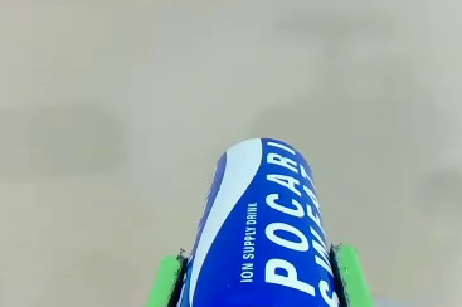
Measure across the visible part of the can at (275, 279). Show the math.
Actual span ~ 4.4 cm
Edge pixels: (185, 279), (334, 279)
Span in the image = 334 - 185 = 149 px
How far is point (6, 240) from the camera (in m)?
0.330
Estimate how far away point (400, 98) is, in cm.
34.4
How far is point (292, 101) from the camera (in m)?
0.336
